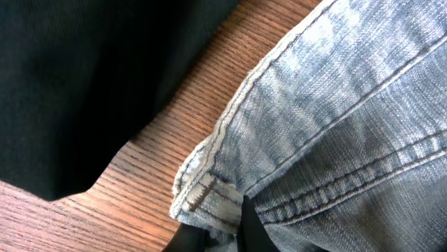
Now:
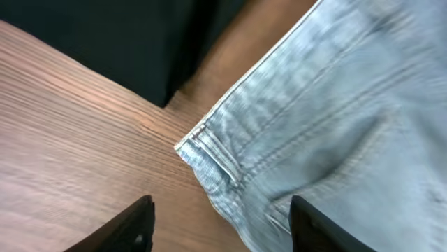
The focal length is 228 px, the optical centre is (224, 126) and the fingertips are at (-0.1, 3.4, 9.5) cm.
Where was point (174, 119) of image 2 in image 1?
[124, 188]
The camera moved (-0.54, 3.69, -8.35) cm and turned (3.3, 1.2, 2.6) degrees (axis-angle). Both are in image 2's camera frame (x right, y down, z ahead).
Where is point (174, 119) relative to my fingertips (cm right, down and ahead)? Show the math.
Match in image 1: (124, 188)
Lens distortion: small
Without the rotation = (124, 188) rotated by (-3.3, -1.2, -2.6) degrees = (120, 208)
Parallax in y = 208 - 119 = 89 px
Pixels from centre = 208 - 126 = 82 px
Depth = (focal length * move down - pixels from centre * move ahead) / parallax = (228 * 3.69 - 82 * (-8.35)) / 89 = (841.32 - (-684.7)) / 89 = 1526.02 / 89 = 17.1 cm
Right of the camera = (x - centre x) * depth / focal length = (174 - 224) * 17.1 / 228 = -3.8 cm
Down from the camera = (y - centre y) * depth / focal length = (119 - 126) * 17.1 / 228 = -0.5 cm
Offset = (right, down, depth) - fingertips = (-3.8, -0.5, 17.1) - (-0.1, 3.4, 9.5) = (-3.7, -3.9, 7.6) cm
Between the fingers? no
